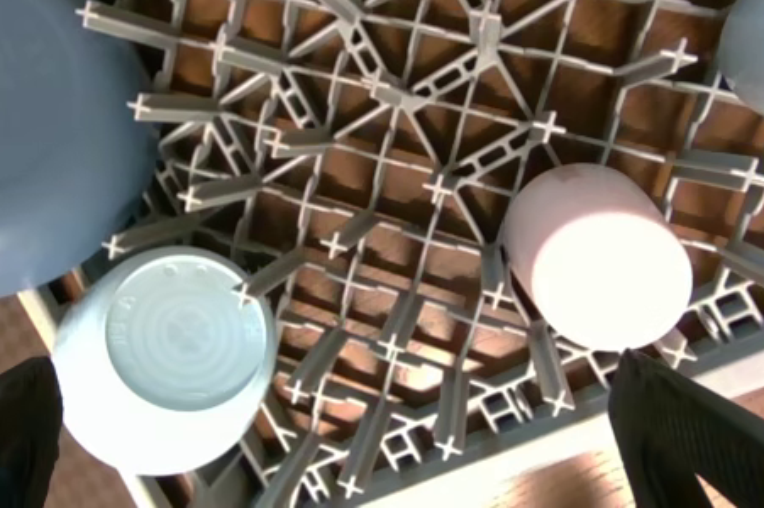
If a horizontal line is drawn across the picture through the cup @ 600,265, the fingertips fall below it.
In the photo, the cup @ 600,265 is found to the right of the gripper.
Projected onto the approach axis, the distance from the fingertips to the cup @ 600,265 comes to 10.8 centimeters.
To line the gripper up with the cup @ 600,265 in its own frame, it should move 9.8 centimeters to the right and 3.7 centimeters down.
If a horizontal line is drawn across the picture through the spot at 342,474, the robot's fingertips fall above it.
